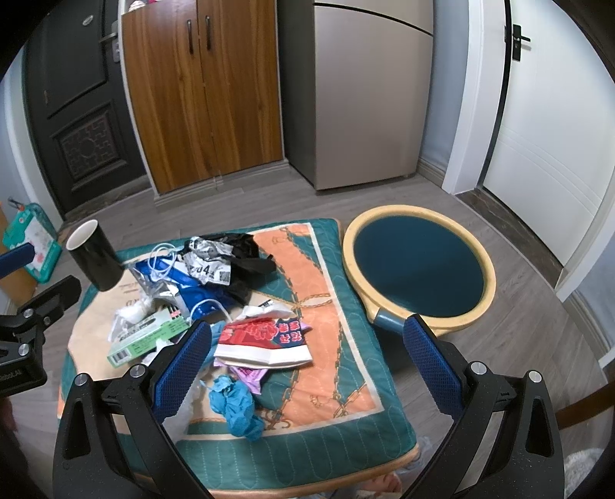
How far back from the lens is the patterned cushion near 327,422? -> 19.8 centimetres
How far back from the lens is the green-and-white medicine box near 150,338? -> 22.5 centimetres
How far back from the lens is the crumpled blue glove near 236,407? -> 18.6 centimetres
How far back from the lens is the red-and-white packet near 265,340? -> 24.2 centimetres
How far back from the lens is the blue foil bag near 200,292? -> 26.3 centimetres
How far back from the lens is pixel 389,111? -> 78.4 centimetres
